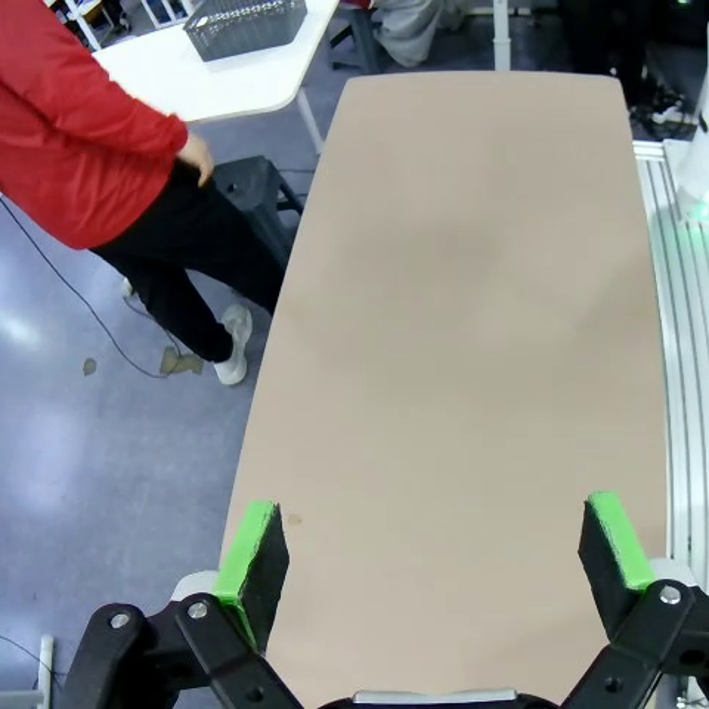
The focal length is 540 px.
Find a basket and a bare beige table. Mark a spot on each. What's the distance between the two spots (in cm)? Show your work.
Basket: at (242, 22), depth: about 114.2 cm
Bare beige table: at (463, 340), depth: about 78.0 cm
Difference across the image: about 101.4 cm
Depth difference = 114.2 - 78.0 = 36.2 cm
Total distance = sqrt(difference across the image^2 + depth difference^2) = sqrt(101.4^2 + 36.2^2) = 107.7 cm
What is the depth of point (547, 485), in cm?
67.8
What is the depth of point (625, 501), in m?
0.657
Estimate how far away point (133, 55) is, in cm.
136.0
